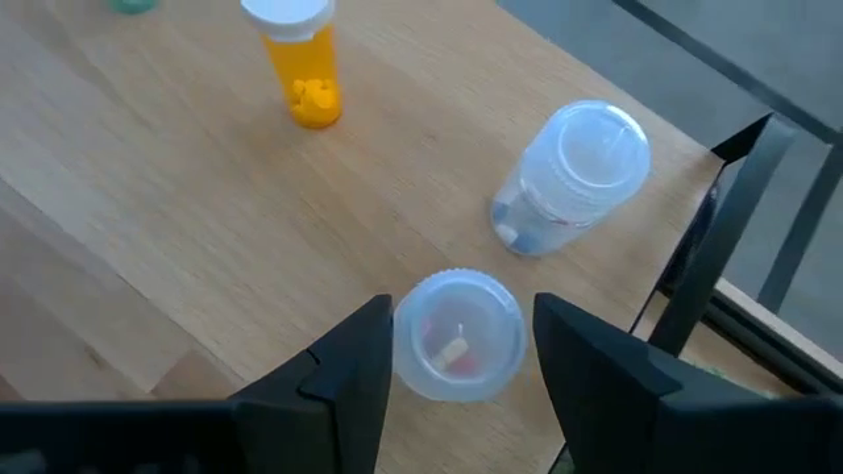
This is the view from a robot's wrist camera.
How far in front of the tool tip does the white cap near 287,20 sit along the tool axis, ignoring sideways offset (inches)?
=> 1.3 inches
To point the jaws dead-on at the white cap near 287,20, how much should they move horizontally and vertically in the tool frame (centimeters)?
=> 5.0 centimeters to the left and 7.1 centimeters up
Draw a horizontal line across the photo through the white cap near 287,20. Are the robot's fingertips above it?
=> no
